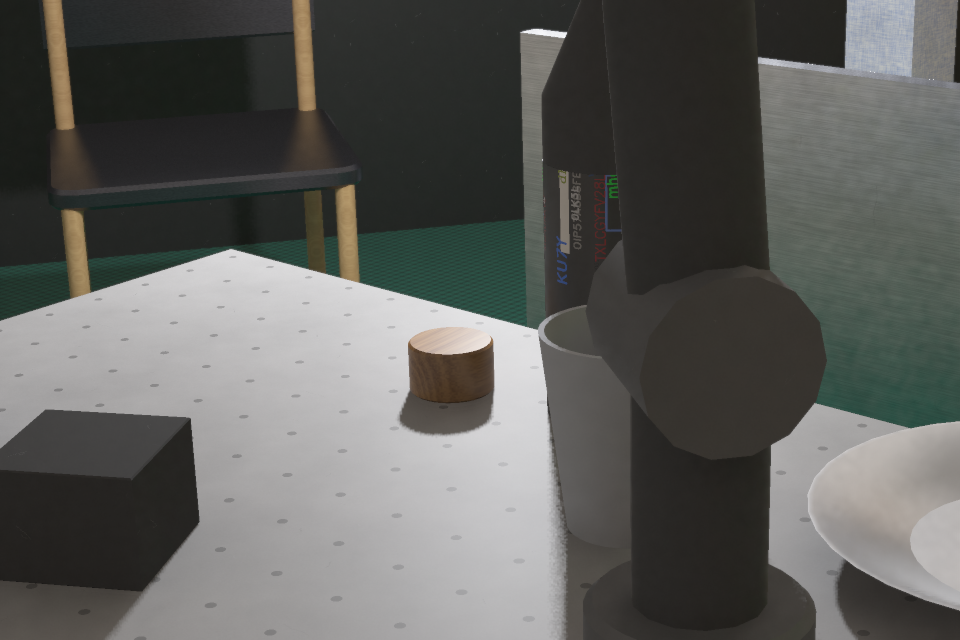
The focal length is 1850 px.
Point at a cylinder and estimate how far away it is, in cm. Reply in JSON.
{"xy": [451, 364], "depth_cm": 108.1}
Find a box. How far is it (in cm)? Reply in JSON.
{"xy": [95, 498], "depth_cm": 86.2}
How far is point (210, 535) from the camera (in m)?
0.930
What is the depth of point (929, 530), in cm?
90.2
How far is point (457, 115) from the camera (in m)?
3.877
